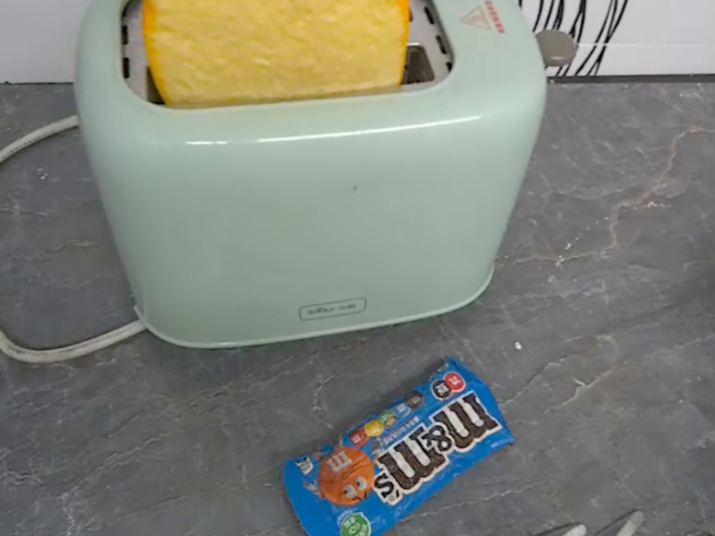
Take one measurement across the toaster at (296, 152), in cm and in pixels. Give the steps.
Actual size ≈ 20.6 cm
Opposite edges: (91, 169), (537, 133)
Size in pixels = sqrt((537 - 91)^2 + (169 - 133)^2) = 447 px
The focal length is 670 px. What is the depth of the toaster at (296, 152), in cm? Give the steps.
Distance = focal length * actual size / size in pixels = 670 * 20.6 / 447 = 30.9 cm
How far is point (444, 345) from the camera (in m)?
0.425
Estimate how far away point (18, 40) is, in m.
0.524
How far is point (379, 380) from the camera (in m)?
0.408
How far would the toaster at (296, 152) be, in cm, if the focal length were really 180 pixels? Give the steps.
Distance = focal length * actual size / size in pixels = 180 * 20.6 / 447 = 8.3 cm
